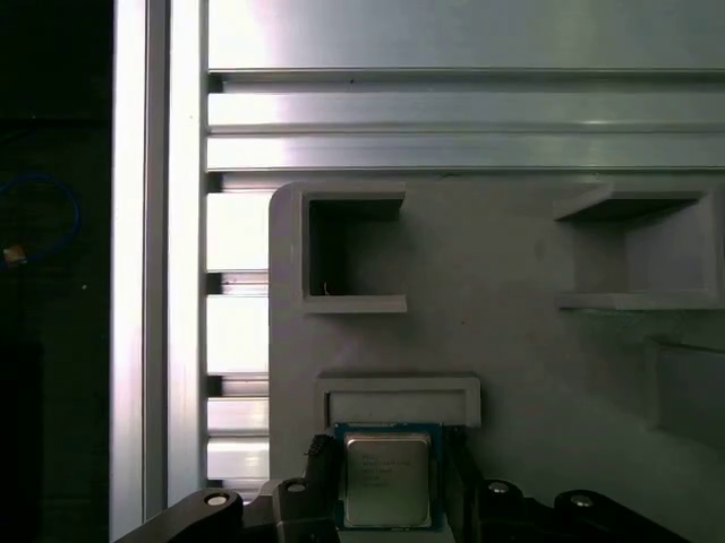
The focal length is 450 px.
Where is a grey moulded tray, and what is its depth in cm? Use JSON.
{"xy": [646, 242], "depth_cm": 15.5}
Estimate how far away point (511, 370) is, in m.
0.168
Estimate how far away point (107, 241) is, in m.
1.028
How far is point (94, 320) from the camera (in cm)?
102.0
